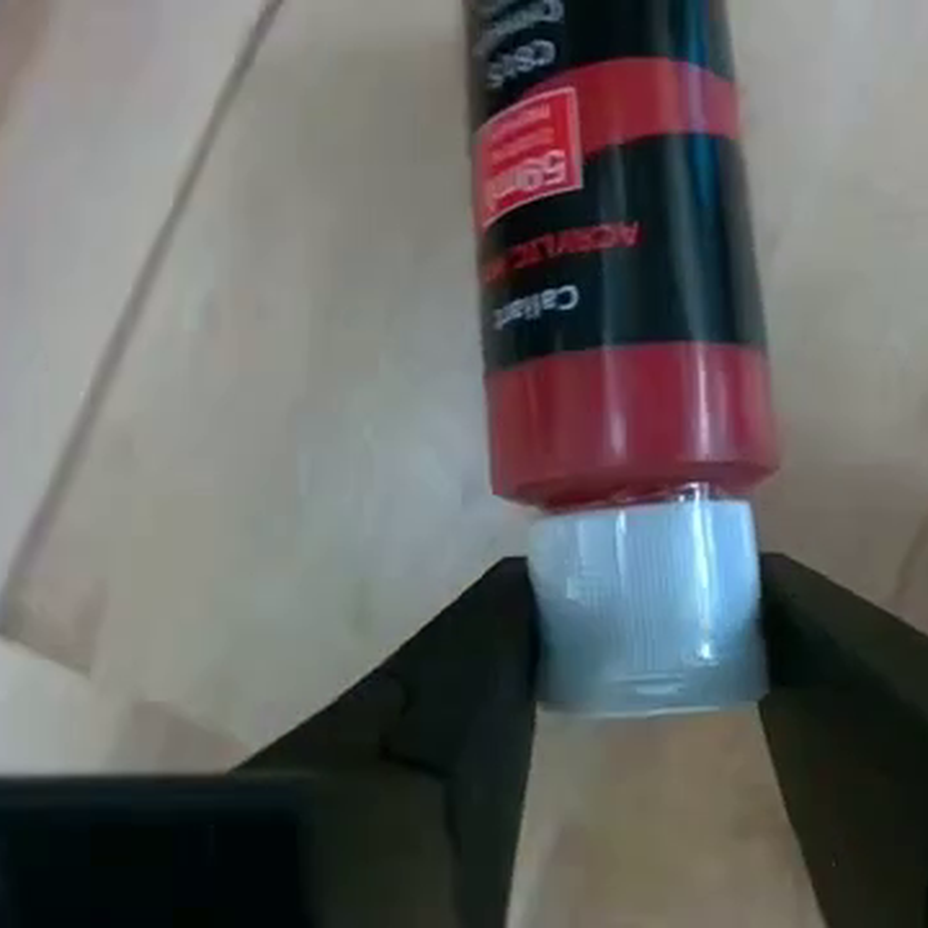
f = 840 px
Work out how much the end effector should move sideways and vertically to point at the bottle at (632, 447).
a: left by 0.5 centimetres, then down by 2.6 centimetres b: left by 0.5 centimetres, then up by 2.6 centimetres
b: left by 0.5 centimetres, then up by 2.6 centimetres
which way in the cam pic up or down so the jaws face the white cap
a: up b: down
a: up
